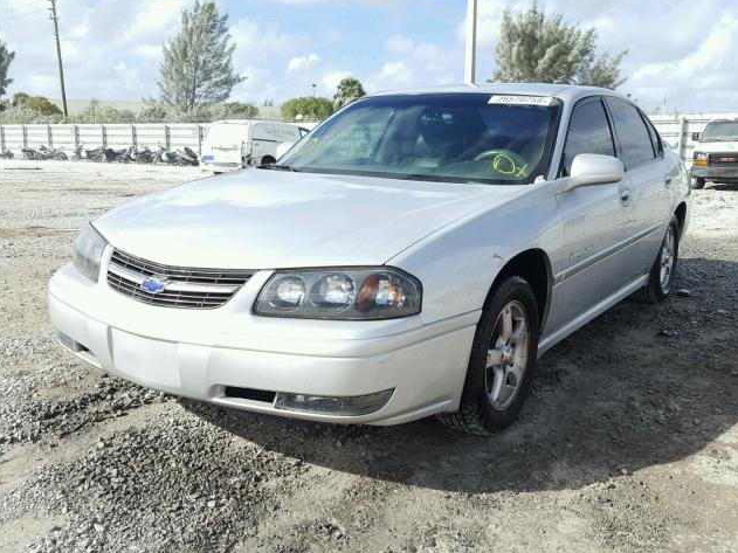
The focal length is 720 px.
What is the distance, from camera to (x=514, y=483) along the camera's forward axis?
9.49 ft

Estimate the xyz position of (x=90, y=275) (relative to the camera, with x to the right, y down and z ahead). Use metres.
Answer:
(-1.19, -0.01, 3.08)

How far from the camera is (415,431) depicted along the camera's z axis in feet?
10.9

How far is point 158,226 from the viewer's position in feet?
9.74

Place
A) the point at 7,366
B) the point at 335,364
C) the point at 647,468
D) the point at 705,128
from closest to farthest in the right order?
1. the point at 335,364
2. the point at 647,468
3. the point at 7,366
4. the point at 705,128

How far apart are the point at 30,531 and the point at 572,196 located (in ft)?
9.24

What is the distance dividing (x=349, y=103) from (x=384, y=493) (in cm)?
282

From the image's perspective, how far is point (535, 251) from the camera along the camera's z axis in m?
3.33

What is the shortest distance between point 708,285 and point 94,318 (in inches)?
215

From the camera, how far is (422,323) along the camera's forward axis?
2.61 m

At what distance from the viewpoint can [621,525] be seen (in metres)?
2.62

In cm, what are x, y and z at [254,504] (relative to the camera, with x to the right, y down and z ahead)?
(-43, 85, 269)

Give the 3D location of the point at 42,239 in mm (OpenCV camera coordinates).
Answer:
(-3880, -445, 8565)

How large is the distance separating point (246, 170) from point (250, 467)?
189cm

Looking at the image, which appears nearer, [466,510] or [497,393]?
[466,510]

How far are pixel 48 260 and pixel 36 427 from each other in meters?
4.29

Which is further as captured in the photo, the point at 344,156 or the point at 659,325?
the point at 659,325

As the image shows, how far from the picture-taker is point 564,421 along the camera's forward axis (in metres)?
3.50

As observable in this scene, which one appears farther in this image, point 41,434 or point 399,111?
point 399,111

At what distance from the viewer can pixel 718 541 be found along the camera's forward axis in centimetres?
252

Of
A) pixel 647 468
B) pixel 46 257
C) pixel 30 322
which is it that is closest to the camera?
pixel 647 468

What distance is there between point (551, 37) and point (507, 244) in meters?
41.7

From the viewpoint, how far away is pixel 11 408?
344 cm
